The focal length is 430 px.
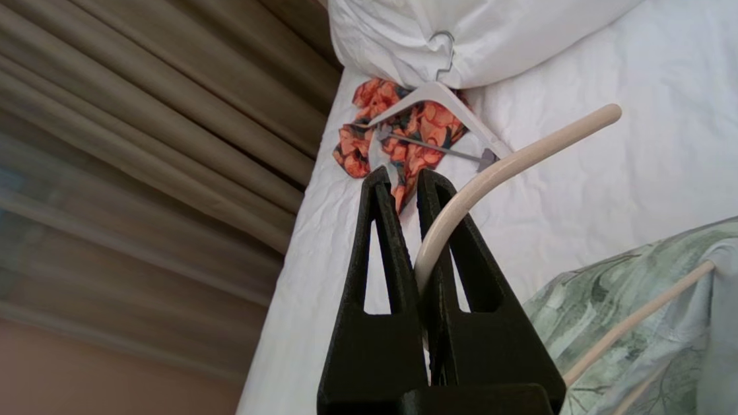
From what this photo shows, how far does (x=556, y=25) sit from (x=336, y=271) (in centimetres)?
64.6

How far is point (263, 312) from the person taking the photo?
1.737 meters

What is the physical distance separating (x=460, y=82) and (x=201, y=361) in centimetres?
135.4

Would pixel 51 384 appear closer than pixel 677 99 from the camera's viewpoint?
No

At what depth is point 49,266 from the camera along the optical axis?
51.50 inches

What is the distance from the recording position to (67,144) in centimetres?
137.0

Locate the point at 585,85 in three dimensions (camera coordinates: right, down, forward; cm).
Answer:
(36.5, -20.6, 69.3)

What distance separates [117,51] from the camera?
1.392 m

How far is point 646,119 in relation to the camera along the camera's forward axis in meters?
0.596

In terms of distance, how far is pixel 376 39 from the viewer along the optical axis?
0.983 meters

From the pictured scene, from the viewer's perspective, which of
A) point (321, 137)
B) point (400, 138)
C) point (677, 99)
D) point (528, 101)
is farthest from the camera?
point (321, 137)

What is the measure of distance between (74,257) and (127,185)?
0.935 feet

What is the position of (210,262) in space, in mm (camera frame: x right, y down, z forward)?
(-607, 209, 1629)

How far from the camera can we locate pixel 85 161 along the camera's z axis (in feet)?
4.589

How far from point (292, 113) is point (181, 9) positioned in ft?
1.912

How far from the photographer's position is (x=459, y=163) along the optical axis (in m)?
0.828

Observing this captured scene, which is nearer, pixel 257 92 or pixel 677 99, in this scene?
pixel 677 99

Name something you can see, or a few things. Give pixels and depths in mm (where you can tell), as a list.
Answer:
- curtain (117,125): 1393 mm
- green-and-white shirt (625,291)
- bed (612,177): 594 mm
- thick white hanger (414,131)
- big pillow (480,12): 736 mm
